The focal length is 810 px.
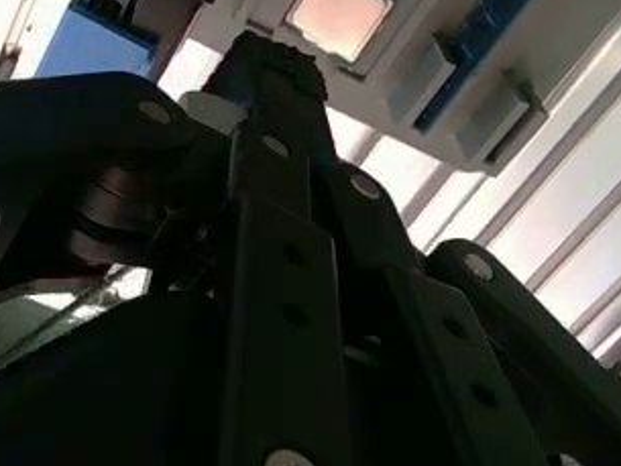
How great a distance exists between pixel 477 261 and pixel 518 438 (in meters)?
0.04

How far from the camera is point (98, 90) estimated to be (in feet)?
0.35

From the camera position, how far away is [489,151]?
0.34m

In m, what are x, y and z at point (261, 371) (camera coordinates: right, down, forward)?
(-0.005, 0.012, 0.076)

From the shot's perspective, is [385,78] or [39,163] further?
[385,78]

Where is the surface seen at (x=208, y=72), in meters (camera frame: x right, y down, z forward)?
(-0.044, -0.069, 0.340)

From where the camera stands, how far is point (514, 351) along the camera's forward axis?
114mm

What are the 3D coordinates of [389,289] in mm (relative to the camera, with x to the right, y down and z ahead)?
(9, 7, 101)

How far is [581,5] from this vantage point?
0.33 meters

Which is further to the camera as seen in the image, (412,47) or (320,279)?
(412,47)

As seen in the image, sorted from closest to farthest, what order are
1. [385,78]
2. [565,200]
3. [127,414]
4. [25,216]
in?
[127,414], [25,216], [385,78], [565,200]

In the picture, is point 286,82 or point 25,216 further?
point 286,82

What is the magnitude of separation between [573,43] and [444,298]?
26.8 cm

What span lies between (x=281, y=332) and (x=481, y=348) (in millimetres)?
27

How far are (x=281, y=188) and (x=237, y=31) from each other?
0.21 m

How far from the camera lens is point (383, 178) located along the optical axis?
0.38m

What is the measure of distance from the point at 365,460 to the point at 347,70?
0.26m

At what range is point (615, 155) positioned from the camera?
1.265 ft

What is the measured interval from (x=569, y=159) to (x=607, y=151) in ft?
0.06

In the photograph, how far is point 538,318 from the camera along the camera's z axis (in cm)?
11.7

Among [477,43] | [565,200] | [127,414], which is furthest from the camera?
[565,200]

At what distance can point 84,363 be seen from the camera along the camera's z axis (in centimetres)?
7.5

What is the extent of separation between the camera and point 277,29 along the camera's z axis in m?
0.32
